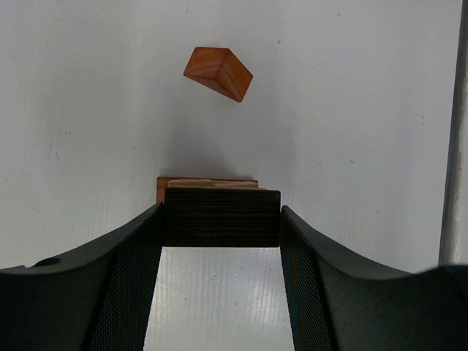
If depth is the z coordinate along the optical axis, pointing away from the lens, is the depth of the small reddish-brown block at column 213, row 67 lower than that of the dark brown rectangular wooden block at column 205, row 217? No.
Suppose a depth sensor's output is colored so far things are bright and near things are dark. Which of the dark brown rectangular wooden block at column 205, row 217 or the small reddish-brown block at column 213, row 67 shows up brighter? The small reddish-brown block.
